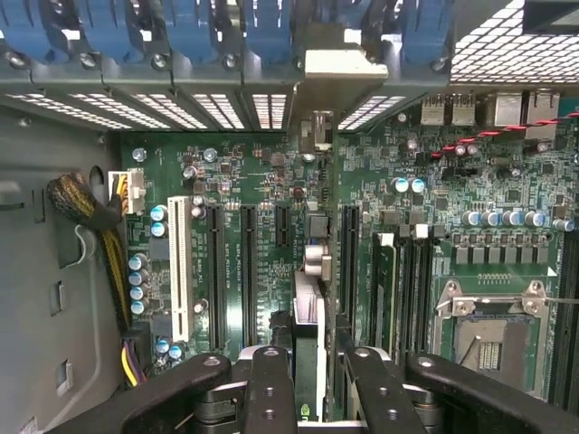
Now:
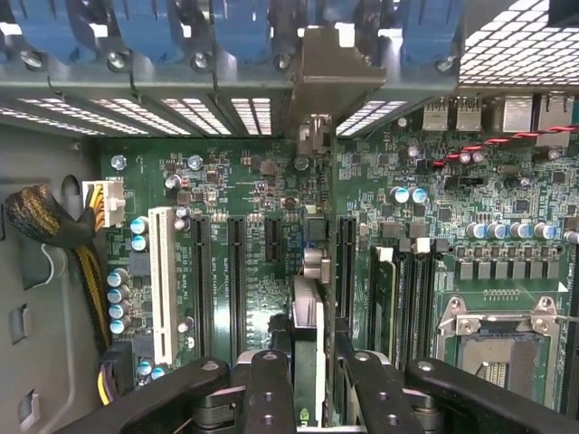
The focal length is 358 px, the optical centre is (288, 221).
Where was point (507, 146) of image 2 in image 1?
[499, 138]
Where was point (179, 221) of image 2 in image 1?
[196, 208]
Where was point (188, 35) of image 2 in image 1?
[220, 39]
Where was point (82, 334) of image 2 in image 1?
[106, 313]
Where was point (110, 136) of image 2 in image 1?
[132, 131]
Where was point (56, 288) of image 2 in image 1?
[85, 269]
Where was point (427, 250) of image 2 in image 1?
[425, 235]
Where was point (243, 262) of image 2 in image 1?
[254, 248]
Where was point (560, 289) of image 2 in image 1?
[549, 274]
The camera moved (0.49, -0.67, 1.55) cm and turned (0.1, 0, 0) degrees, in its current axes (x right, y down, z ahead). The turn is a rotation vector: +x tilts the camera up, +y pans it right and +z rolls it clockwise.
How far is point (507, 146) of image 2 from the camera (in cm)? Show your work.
In image 1: (499, 138)
Lens distortion: small
Without the rotation = (499, 138) rotated by (-0.1, 0, 0) degrees = (499, 139)
Shift in x = 499 - 507 = -8 px, too small to triangulate
Estimated depth ≈ 18.8 cm
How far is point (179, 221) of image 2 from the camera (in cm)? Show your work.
In image 1: (196, 208)
Lens distortion: small
Without the rotation = (196, 208) rotated by (-0.1, 0, 0) degrees = (196, 209)
Shift in x = 196 - 179 = 17 px
Pixels from centre = 196 - 288 = -92 px
Depth = (focal length × move right - pixels from centre × move ahead) / shift = (358 × 0.49 - (-92) × 1.55) / 17 = (175.42 - (-142.6)) / 17 = 318.02 / 17 = 18.7 cm
